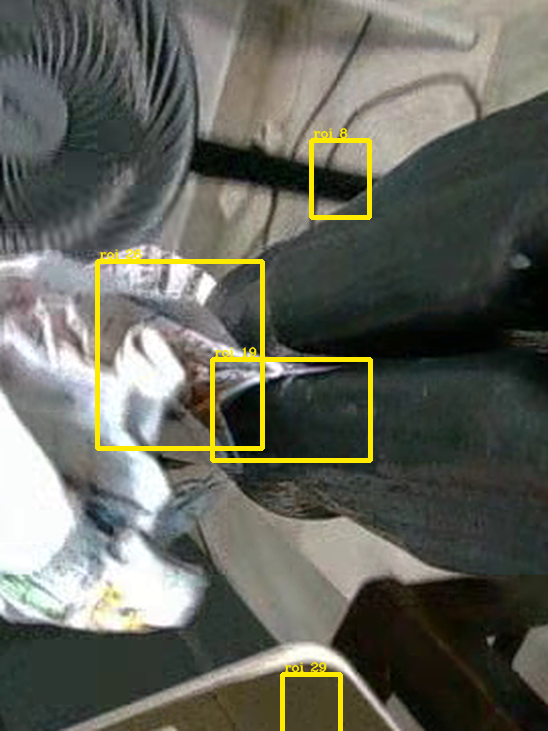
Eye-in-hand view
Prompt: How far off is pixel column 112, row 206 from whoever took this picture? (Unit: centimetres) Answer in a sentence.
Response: The camera sees pixel column 112, row 206 at a depth of 59.2 cm.

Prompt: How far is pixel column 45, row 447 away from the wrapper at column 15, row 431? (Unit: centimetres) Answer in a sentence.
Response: From pixel column 45, row 447 to the wrapper at column 15, row 431 it is 0.4 cm.

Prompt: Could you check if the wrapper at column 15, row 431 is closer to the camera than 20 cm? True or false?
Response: true

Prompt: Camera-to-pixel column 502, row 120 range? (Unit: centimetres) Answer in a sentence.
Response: The distance between the camera and pixel column 502, row 120 comes out to 6.5 cm.

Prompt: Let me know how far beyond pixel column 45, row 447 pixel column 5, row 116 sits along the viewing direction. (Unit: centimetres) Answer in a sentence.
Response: The extra depth of pixel column 5, row 116 over pixel column 45, row 447 is 46.6 cm.

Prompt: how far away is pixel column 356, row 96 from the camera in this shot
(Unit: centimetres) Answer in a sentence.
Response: The range from the camera to pixel column 356, row 96 is 122.6 cm.

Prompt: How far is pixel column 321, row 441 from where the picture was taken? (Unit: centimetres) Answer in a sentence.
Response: The camera is separated from pixel column 321, row 441 by 6.7 cm.

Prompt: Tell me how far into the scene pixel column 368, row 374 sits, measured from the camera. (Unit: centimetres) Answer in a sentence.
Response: The depth of pixel column 368, row 374 is 6.6 cm.

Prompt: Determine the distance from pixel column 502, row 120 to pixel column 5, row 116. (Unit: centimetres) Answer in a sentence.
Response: Measured point to point, pixel column 502, row 120 and pixel column 5, row 116 are 53.0 cm apart.

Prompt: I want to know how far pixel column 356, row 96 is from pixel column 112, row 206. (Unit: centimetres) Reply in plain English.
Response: Straight-line distance, pixel column 356, row 96 to pixel column 112, row 206: 72.5 cm.

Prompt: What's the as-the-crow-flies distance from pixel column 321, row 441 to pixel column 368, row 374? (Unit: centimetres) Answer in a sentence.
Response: Taking depth into account, pixel column 321, row 441 and pixel column 368, row 374 are 0.7 cm apart.

